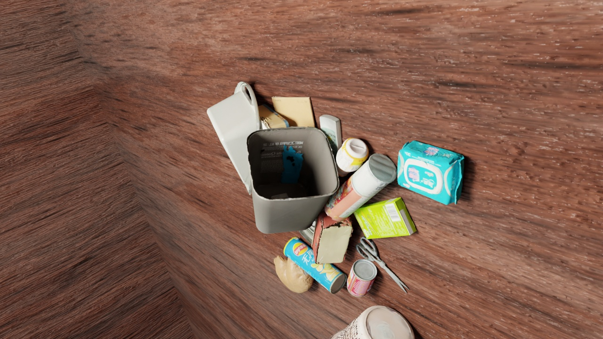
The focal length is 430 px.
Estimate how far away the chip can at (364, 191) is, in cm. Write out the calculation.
Edge pixels: (331, 218), (391, 159)
Actual span across the view ≈ 19.2 cm
Span in pixels = √((391 − 331)² + (218 − 159)²) = 84 px
Distance = focal length × actual span / span in pixels = 430 × 19.2 / 84 = 98.3 cm
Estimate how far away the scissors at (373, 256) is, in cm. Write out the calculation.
Edge pixels: (359, 242), (408, 288)
Actual span across the view ≈ 17.1 cm
Span in pixels = √((408 − 359)² + (288 − 242)²) = 67 px
Distance = focal length × actual span / span in pixels = 430 × 17.1 / 67 = 109.7 cm
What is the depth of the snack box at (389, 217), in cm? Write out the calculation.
Edge pixels: (359, 226), (409, 214)
Actual span across the view ≈ 12.0 cm
Span in pixels = √((409 − 359)² + (226 − 214)²) = 51 px
Distance = focal length × actual span / span in pixels = 430 × 12.0 / 51 = 101.2 cm
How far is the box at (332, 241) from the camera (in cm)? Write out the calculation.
Edge pixels: (324, 211), (324, 263)
Actual span across the view ≈ 13.7 cm
Span in pixels = 263 − 211 = 52 px
Distance = focal length × actual span / span in pixels = 430 × 13.7 / 52 = 113.3 cm
